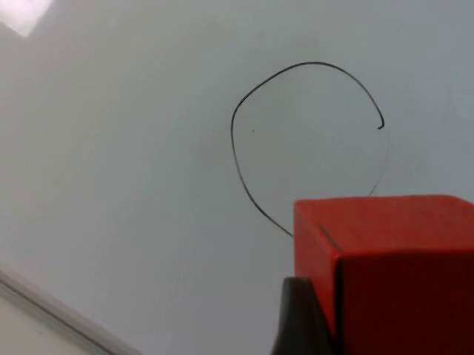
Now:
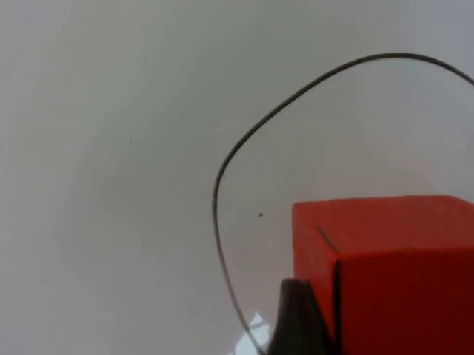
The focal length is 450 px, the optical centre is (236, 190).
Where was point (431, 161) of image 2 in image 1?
[331, 111]
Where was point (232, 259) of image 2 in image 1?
[238, 155]
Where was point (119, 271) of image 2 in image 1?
[185, 159]
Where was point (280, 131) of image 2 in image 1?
[262, 96]
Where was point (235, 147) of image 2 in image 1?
[241, 103]
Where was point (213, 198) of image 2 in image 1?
[230, 126]
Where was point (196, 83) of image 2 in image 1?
[225, 75]
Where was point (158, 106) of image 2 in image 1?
[207, 85]
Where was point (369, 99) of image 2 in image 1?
[303, 83]
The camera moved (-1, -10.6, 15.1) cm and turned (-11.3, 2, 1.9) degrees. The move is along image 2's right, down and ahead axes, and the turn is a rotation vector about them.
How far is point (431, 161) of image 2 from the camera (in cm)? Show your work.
Same point in image 1: (331, 111)
Lens distortion: small
Without the rotation = (331, 111) rotated by (11.3, -2, -1.9) degrees = (315, 13)
Disparity in y = 13 - 161 = -148 px
Pixels from centre = 13 - 190 = -177 px
Depth = (focal length * move down - pixels from centre * move ahead) / disparity = (450 * (-10.6) - (-177) * 15.1) / (-148) = (-4770 - (-2672.7)) / (-148) = -2097.3 / (-148) = 14.2 cm
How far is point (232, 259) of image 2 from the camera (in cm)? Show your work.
Same point in image 1: (238, 155)
Lens distortion: small
Without the rotation = (238, 155) rotated by (11.3, -2, -1.9) degrees = (219, 63)
Disparity in y = 63 - 259 = -196 px
Pixels from centre = 63 - 190 = -127 px
Depth = (focal length * move down - pixels from centre * move ahead) / disparity = (450 * (-10.6) - (-127) * 15.1) / (-196) = (-4770 - (-1917.7)) / (-196) = -2852.3 / (-196) = 14.6 cm
